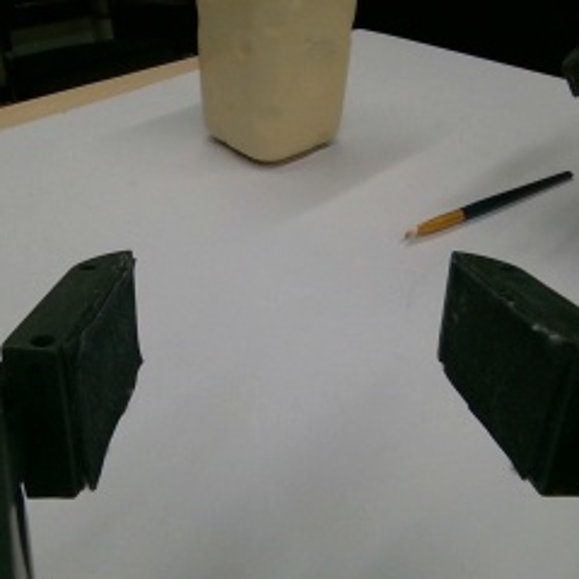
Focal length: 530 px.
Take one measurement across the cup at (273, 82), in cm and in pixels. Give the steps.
Real span ≈ 9.7 cm
Edges: (201, 82), (346, 82)
Apparent span = 346 - 201 = 145 px
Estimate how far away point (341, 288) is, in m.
0.26
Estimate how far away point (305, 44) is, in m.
0.31
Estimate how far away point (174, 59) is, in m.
1.20
